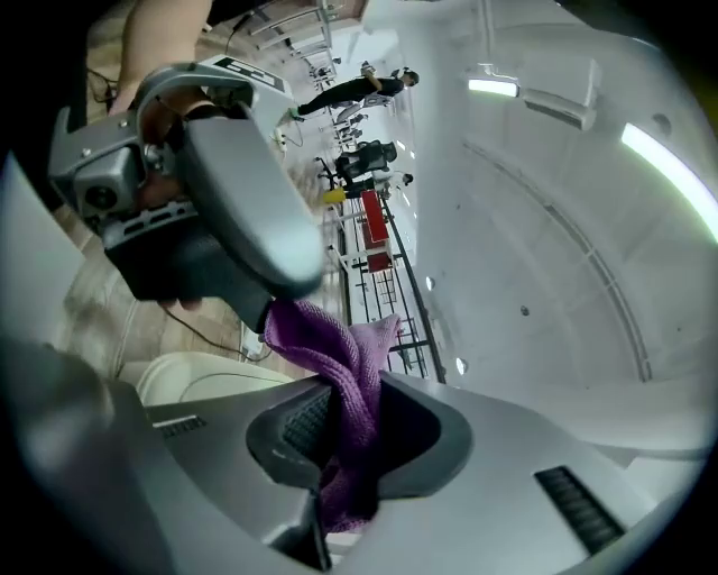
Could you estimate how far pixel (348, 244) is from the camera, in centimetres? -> The depth is 286.7 centimetres.
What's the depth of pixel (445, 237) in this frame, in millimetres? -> Around 4770 millimetres.
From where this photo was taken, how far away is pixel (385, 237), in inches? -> I'd estimate 75.0 inches.
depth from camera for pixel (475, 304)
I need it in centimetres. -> Close to 452.3 centimetres.
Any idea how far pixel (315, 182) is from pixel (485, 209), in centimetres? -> About 374.0 centimetres apart.
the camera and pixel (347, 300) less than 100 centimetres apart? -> No
